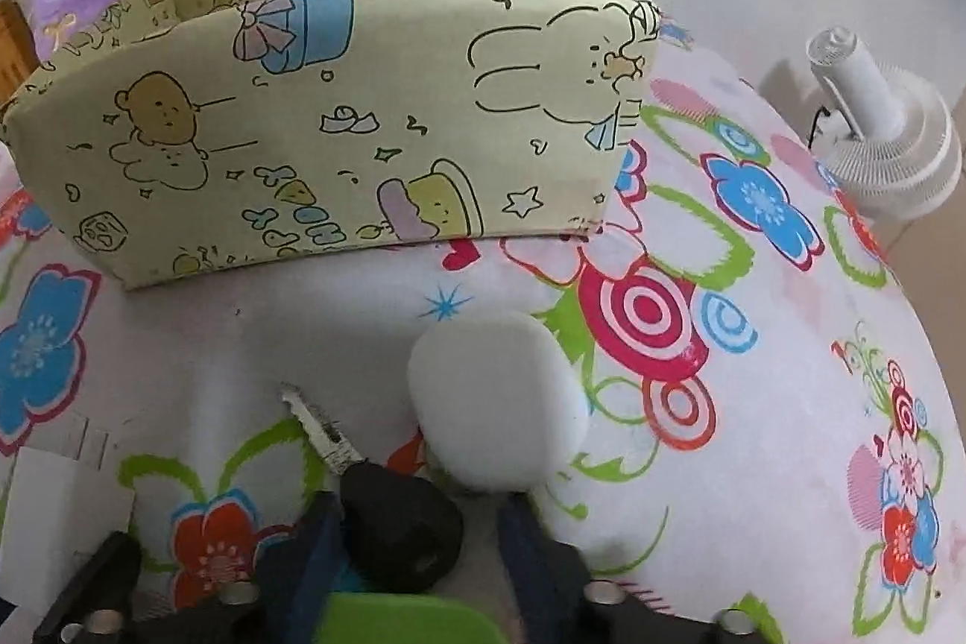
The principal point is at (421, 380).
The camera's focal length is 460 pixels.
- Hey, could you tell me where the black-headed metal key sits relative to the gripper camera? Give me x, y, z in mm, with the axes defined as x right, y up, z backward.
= (-6, -37, -112)
